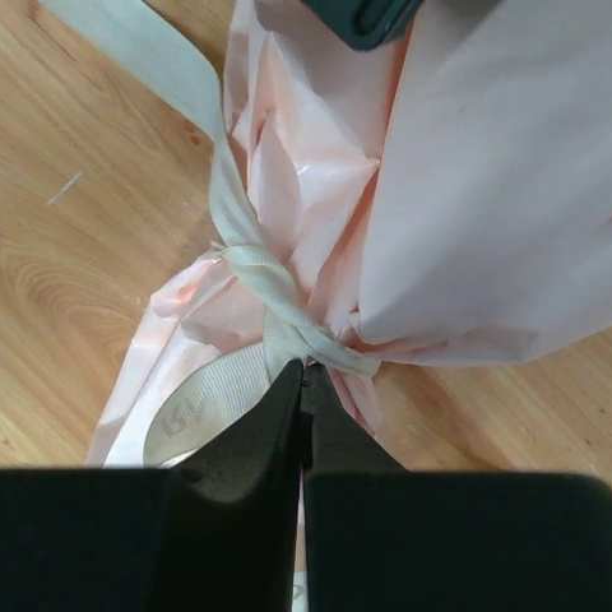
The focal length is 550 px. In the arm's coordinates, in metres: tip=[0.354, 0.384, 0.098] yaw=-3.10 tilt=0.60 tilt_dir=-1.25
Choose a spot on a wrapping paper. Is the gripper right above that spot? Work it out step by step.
Wrapping paper: at (519, 172)
Where the gripper would land: (348, 300)
Gap right in the picture ≈ 0.050 m
Gap up in the picture ≈ 0.054 m
Picture right, in the arm's axes = (cos(yaw), sin(yaw)) = (cos(-3.10), sin(-3.10)) = (-0.999, -0.042)
Picture up, in the arm's axes = (-sin(yaw), cos(yaw)) = (0.042, -0.999)
Move = gap right · picture right + gap up · picture up = 0.050 · (-0.999, -0.042) + 0.054 · (0.042, -0.999) = (-0.048, -0.056) m
Target = tip + move = (0.354, 0.384) + (-0.048, -0.056) = (0.306, 0.328) m
Distance to move = √((-0.048)² + (-0.056)²) = 0.074 m
Lined up (within 0.02 m)? 0.074 ≥ 0.02, so no
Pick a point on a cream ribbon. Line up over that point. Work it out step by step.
Cream ribbon: at (121, 26)
Where the gripper would land: (348, 300)
Gap right in the picture ≈ -0.083 m
Gap up in the picture ≈ 0.100 m
Picture right, in the arm's axes = (cos(yaw), sin(yaw)) = (cos(-3.10), sin(-3.10)) = (-0.999, -0.042)
Picture up, in the arm's axes = (-sin(yaw), cos(yaw)) = (0.042, -0.999)
Move = gap right · picture right + gap up · picture up = -0.083 · (-0.999, -0.042) + 0.100 · (0.042, -0.999) = (0.087, -0.096) m
Target = tip + move = (0.354, 0.384) + (0.087, -0.096) = (0.441, 0.288) m
Distance to move = √(0.087² + (-0.096)²) = 0.130 m
Lined up before moving (within 0.02 m)? 0.130 ≥ 0.02, so no
